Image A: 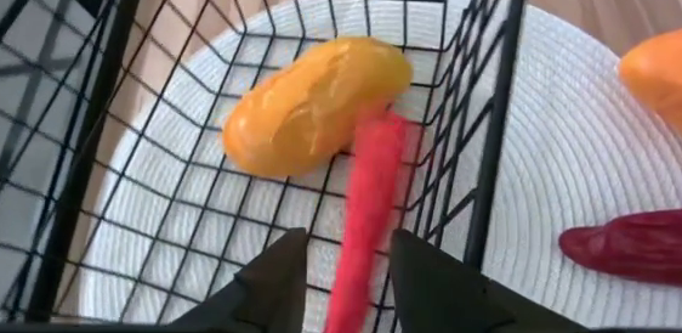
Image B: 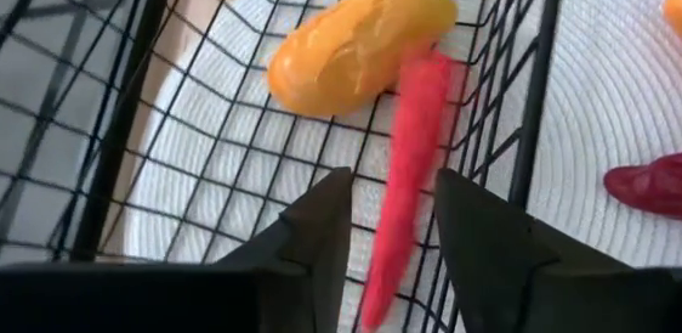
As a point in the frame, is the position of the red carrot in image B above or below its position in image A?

above

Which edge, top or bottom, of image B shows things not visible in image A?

bottom

